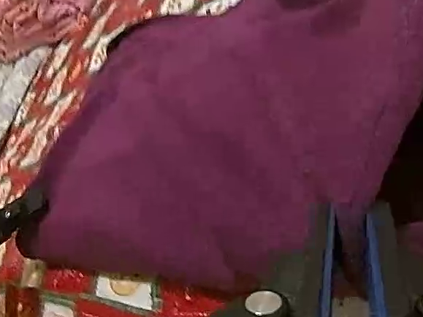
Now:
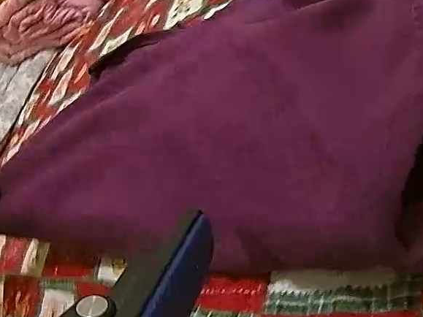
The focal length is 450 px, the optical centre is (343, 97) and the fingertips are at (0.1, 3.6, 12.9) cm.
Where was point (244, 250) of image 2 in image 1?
[228, 267]
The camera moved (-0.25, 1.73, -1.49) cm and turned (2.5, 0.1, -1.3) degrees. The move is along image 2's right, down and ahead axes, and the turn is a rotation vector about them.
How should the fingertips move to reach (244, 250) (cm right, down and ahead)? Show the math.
Match in image 1: (228, 267)
Lens distortion: too large to triangulate
Estimated depth ≈ 19.9 cm
Right of the camera ≈ -4.6 cm
Down from the camera ≈ 7.1 cm
Offset = (right, down, depth) − fingertips = (-4.6, 7.1, 19.9) − (0.1, 3.6, 12.9) = (-4.7, 3.5, 7.0) cm
Between the fingers? no
